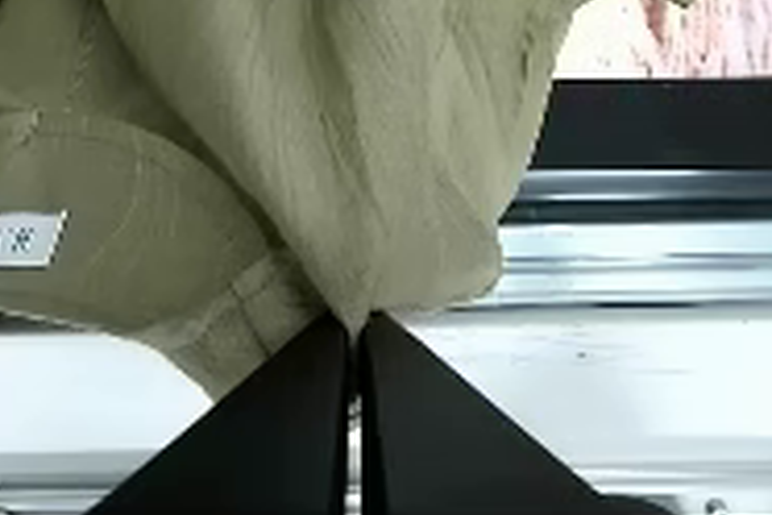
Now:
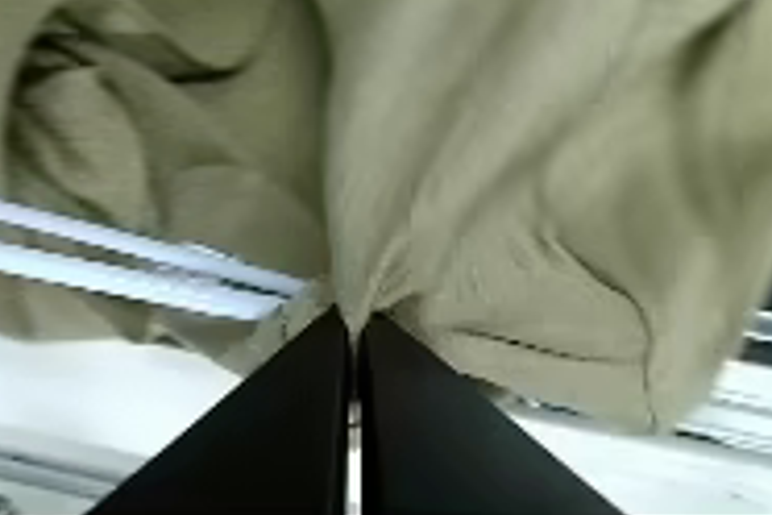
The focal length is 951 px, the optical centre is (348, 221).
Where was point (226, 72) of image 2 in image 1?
out of view
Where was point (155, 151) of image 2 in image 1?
out of view
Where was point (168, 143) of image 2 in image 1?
out of view
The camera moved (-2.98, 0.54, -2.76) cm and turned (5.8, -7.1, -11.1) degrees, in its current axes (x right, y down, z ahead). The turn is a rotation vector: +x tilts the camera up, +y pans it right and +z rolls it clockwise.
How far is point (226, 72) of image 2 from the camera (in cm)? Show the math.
Same point in image 1: out of view, so can't triangulate
Depth: about 42.2 cm
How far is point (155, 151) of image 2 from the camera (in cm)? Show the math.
Same point in image 1: out of view, so can't triangulate
Depth: about 41.8 cm
